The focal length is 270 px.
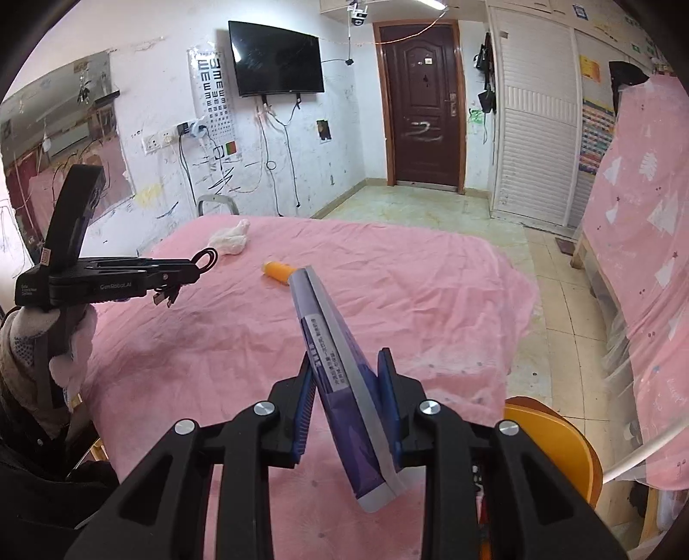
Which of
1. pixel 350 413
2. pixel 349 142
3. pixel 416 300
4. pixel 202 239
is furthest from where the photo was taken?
pixel 349 142

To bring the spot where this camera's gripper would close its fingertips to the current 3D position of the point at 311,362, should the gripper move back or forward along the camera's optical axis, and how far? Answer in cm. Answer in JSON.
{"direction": "back", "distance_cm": 1.9}

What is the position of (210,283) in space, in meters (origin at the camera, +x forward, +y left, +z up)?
(0.293, 0.166, 0.012)

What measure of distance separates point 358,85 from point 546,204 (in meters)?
2.293

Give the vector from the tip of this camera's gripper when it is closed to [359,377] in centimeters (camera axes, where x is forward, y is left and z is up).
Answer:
(-2.4, -0.5, 0.2)

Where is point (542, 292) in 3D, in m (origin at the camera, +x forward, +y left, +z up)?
(1.278, -1.196, 0.007)

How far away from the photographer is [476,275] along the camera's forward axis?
0.243 meters

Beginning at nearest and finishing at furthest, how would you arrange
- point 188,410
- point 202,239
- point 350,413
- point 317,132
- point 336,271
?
point 350,413, point 188,410, point 336,271, point 202,239, point 317,132

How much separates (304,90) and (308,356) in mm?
2116

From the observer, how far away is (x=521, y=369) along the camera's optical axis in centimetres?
94.1

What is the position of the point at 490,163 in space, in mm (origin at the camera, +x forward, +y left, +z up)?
(2234, -1529, 1374)

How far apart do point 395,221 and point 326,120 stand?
1122mm

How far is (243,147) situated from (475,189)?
7.857 ft

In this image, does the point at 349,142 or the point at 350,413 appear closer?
the point at 350,413

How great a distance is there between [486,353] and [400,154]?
3.033 meters

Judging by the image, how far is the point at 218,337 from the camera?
21.6cm

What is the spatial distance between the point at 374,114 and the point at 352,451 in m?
3.150

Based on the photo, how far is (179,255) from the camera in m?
0.368

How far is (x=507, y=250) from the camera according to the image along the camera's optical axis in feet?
5.420

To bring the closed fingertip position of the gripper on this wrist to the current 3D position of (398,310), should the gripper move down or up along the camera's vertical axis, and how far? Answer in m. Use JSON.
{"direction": "up", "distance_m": 0.022}

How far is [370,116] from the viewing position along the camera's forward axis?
2.472 meters

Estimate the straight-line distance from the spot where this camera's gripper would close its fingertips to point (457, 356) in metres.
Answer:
0.092

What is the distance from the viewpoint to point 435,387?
15.6 cm

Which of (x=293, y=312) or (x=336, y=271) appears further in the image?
(x=336, y=271)

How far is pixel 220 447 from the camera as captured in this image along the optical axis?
0.064m

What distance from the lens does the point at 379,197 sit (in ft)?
8.662

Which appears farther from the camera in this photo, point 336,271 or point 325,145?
point 325,145
